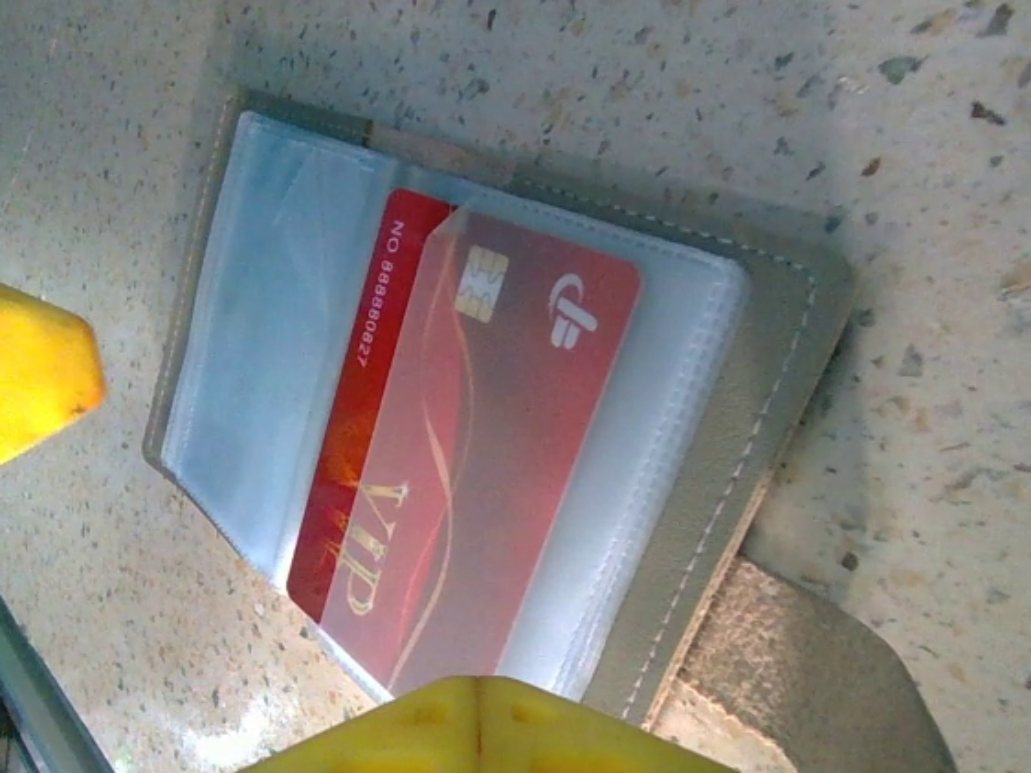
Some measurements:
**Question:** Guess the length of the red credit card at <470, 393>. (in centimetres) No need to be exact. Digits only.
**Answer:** 9

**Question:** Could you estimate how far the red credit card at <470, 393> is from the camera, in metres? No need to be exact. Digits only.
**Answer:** 0.12

